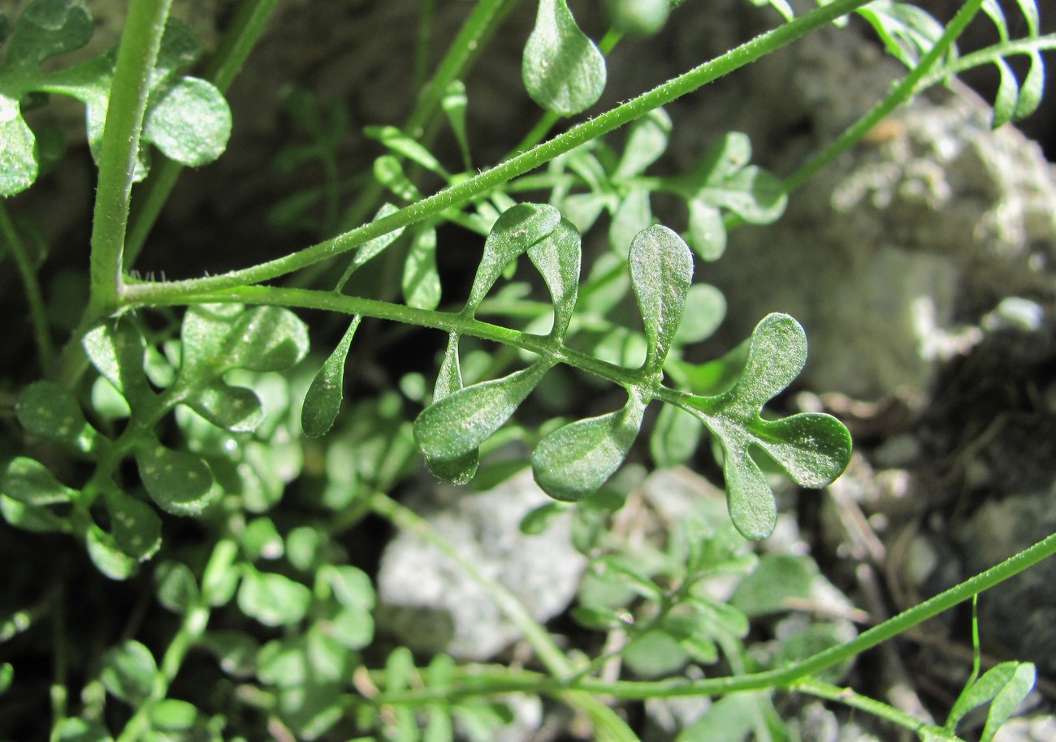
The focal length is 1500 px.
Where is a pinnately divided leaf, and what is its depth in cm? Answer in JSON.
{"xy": [777, 438], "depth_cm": 10.5}
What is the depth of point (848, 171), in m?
0.159
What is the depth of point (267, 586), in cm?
13.5
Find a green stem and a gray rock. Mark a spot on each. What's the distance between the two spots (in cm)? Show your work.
Green stem: pixel (481, 580), depth ≈ 14.6 cm
Gray rock: pixel (495, 551), depth ≈ 15.6 cm
Offset in the image plane ≈ 0.2 cm
Depth offset = 15.6 - 14.6 = 1.0 cm
Straight-line distance = sqrt(offset in the image plane^2 + depth offset^2) = sqrt(0.2^2 + 1.0^2) = 1.0 cm
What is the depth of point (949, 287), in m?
0.159
